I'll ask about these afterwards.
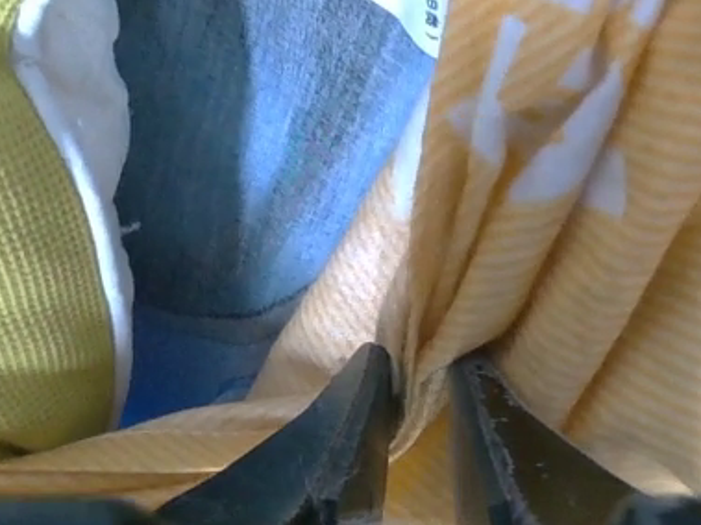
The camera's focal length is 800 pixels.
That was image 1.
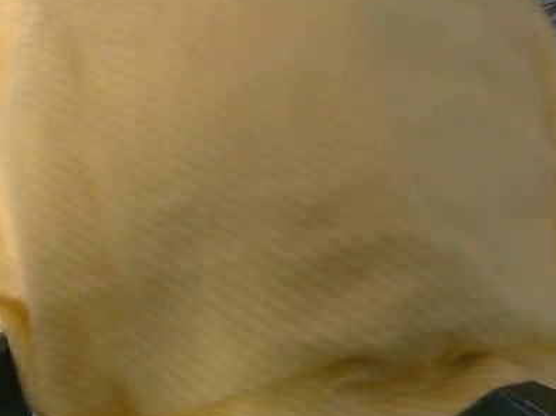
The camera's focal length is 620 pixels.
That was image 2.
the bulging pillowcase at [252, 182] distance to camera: 4.8 in.
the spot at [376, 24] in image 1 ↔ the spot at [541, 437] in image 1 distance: 2.8 in.
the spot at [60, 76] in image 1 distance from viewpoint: 5.0 in.
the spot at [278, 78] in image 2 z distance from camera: 5.1 in.
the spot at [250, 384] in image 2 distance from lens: 4.4 in.
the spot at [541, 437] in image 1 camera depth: 3.7 in.
